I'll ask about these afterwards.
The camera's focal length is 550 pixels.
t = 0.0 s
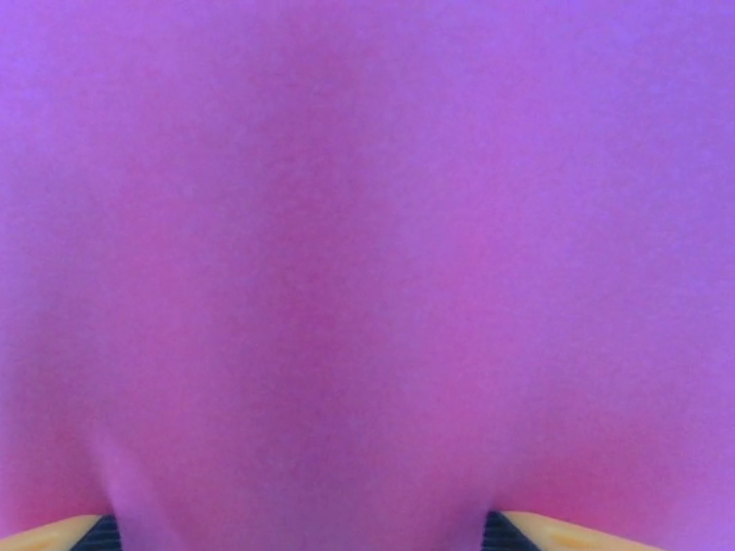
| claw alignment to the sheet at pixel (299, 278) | Left by 0.1 centimetres / up by 4.6 centimetres |
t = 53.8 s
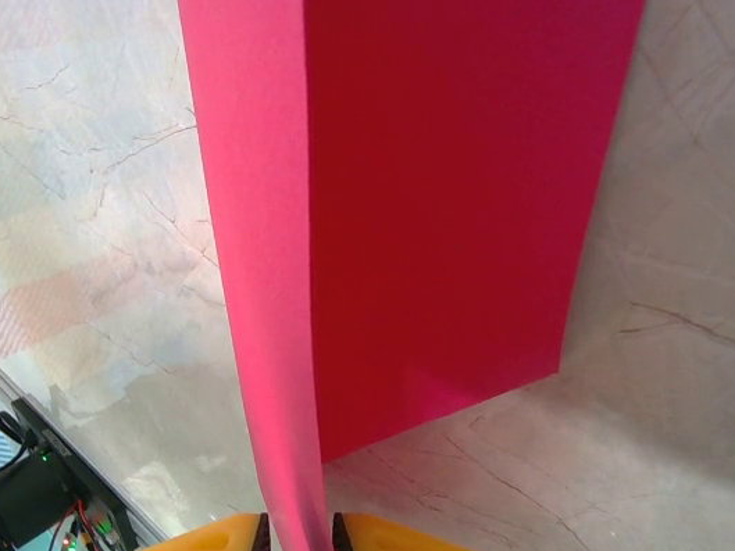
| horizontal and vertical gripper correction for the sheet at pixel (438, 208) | Right by 1.9 centimetres / up by 5.5 centimetres |
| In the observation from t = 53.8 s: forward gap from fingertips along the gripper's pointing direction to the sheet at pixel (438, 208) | 0.9 centimetres |
